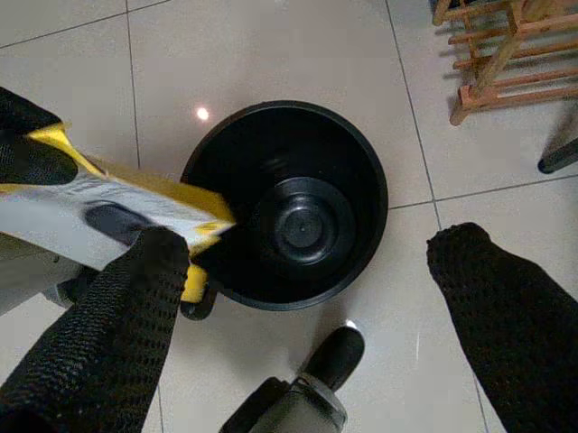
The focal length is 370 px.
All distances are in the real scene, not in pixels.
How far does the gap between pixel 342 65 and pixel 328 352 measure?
20.00 inches

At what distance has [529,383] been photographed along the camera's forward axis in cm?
6.3

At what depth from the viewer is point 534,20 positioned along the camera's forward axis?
1.231ft

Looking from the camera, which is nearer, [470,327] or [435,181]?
[470,327]

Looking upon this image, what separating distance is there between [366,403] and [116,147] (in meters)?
0.661

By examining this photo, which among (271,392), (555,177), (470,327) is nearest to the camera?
(470,327)

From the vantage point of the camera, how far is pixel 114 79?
0.753 meters

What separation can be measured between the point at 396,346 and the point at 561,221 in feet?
1.069

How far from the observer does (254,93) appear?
696 mm

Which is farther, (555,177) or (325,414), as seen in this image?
(555,177)

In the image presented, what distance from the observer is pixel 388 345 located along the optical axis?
591 mm

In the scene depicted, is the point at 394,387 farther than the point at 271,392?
Yes

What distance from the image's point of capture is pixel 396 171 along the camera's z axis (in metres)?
0.629

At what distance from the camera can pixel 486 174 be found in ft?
1.971

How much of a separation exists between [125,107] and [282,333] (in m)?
0.542

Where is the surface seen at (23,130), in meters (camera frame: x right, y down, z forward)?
(-0.123, -0.038, 0.169)

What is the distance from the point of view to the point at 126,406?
0.063 metres

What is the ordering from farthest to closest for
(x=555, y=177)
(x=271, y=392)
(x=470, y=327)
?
(x=555, y=177) → (x=271, y=392) → (x=470, y=327)

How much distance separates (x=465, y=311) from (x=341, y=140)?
38.7cm

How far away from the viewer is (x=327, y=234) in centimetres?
63.9

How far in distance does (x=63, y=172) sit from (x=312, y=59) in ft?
1.962

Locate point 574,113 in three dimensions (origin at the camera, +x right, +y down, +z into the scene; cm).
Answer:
(46.1, -16.1, 58.7)

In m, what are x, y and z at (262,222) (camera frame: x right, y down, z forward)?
(-0.047, 0.017, 0.651)
